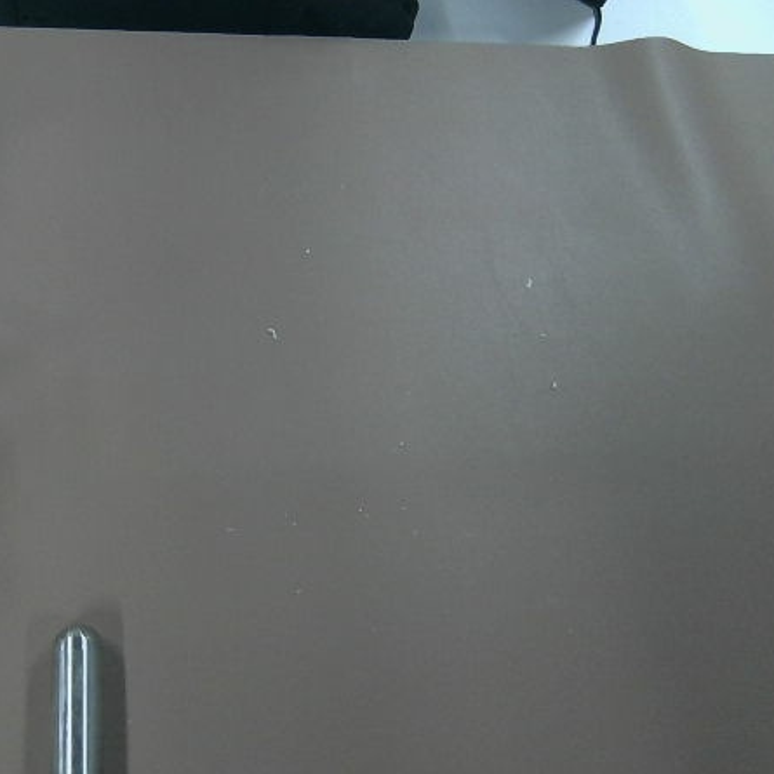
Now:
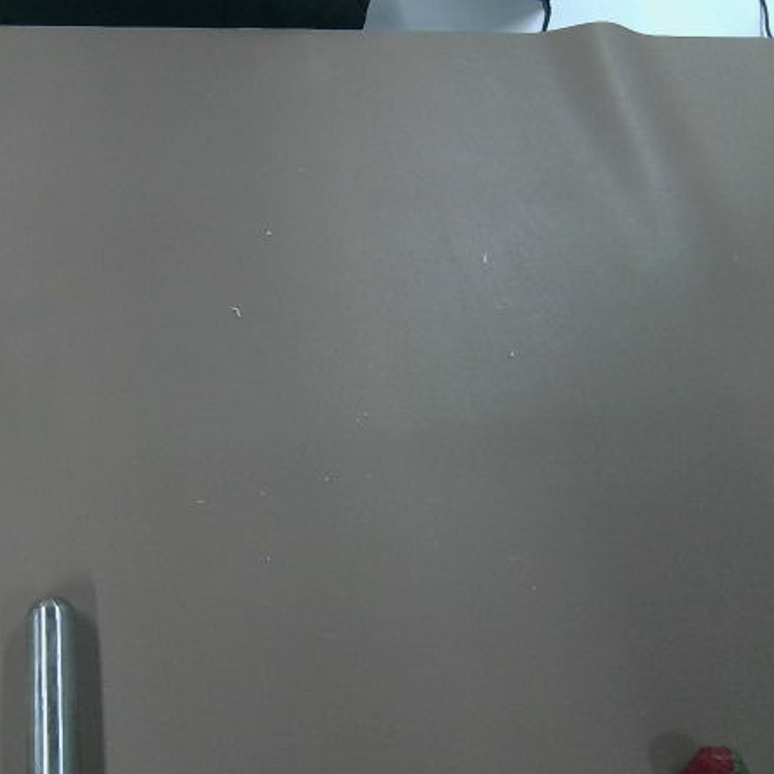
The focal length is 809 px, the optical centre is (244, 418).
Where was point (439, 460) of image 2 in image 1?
[476, 493]
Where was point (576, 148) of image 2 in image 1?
[626, 169]
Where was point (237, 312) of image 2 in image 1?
[273, 333]
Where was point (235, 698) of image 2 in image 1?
[262, 735]
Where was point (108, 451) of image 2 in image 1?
[139, 475]
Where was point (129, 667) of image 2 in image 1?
[155, 699]
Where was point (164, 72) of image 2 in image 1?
[204, 80]
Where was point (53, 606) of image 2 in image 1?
[79, 636]
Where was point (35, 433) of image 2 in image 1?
[65, 455]
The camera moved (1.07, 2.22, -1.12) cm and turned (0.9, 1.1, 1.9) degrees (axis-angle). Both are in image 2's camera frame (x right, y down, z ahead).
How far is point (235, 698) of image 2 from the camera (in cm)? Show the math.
In image 1: (262, 735)
Lens distortion: small
With the camera's turn undone = (262, 735) rotated by (-0.9, -1.1, -1.9) degrees = (257, 749)
Shift in y = 749 - 698 = 51 px
Pixels from centre = 749 - 418 = 331 px
Depth = (focal length * move down - pixels from centre * move ahead) / shift = (809 * 2.22 - 331 * (-1.12)) / 51 = (1795.98 - (-370.72)) / 51 = 2166.7 / 51 = 42.5 cm
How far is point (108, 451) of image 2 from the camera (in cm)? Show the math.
In image 1: (139, 475)
Lens distortion: small
With the camera's turn undone = (139, 475) rotated by (-0.9, -1.1, -1.9) degrees = (125, 492)
Shift in y = 492 - 451 = 41 px
Pixels from centre = 492 - 418 = 74 px
Depth = (focal length * move down - pixels from centre * move ahead) / shift = (809 * 2.22 - 74 * (-1.12)) / 41 = (1795.98 - (-82.88)) / 41 = 1878.86 / 41 = 45.8 cm
